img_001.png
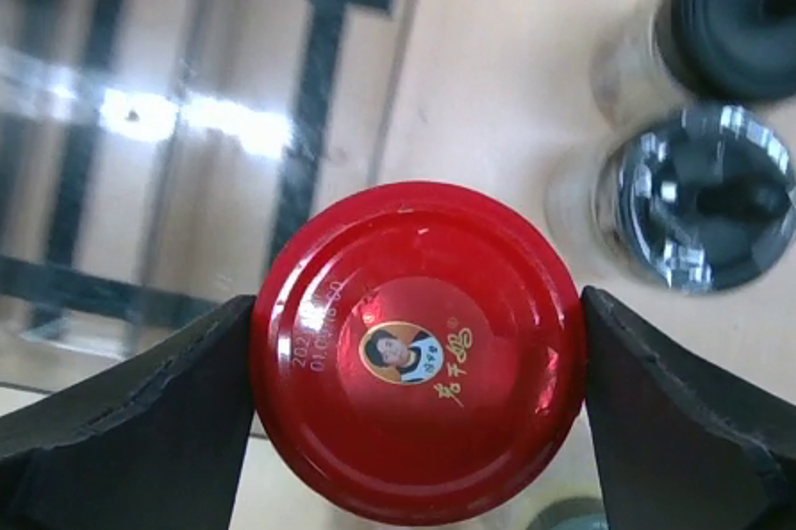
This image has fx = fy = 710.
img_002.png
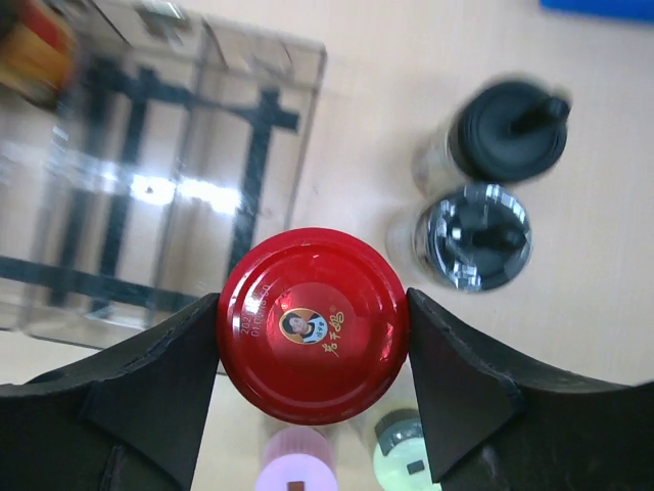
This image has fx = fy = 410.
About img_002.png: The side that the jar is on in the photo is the right.
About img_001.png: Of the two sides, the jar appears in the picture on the right.
